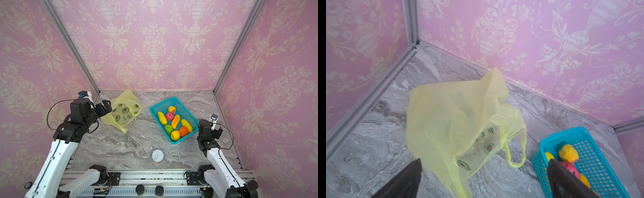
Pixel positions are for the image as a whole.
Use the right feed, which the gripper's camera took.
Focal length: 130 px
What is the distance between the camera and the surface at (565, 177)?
Roughly 7.6 cm.
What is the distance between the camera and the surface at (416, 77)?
Roughly 48.3 cm.
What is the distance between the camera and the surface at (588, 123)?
Roughly 70.0 cm.
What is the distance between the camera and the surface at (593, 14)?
Roughly 39.3 cm.
